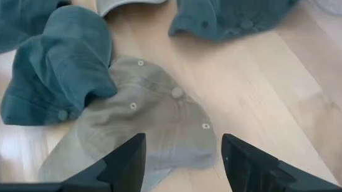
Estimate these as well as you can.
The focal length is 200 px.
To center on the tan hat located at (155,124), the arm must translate left.
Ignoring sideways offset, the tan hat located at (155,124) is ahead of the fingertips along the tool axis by 128 mm.
